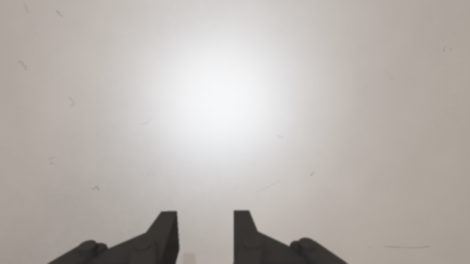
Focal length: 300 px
To get the spot at (123, 20) straight ahead of the gripper, up or down in its camera view?
[A] up
[B] down
[A]
Find the gripper displacement, left-right and up-down in the camera view, that aligns it with the spot at (293, 155).
[A] right 3.8 centimeters and up 1.5 centimeters
[B] left 3.8 centimeters and up 1.5 centimeters
[A]
Work out how much the end effector should move sideways and vertically to point at the spot at (341, 26).
[A] right 5.5 centimeters and down 7.2 centimeters
[B] right 5.5 centimeters and up 7.2 centimeters
[C] left 5.5 centimeters and down 7.2 centimeters
[D] left 5.5 centimeters and up 7.2 centimeters
[B]
How far is the spot at (341, 26) beyond where the jaws currently end, along the gripper axis?
[A] 2.0 centimeters
[B] 3.7 centimeters
[B]
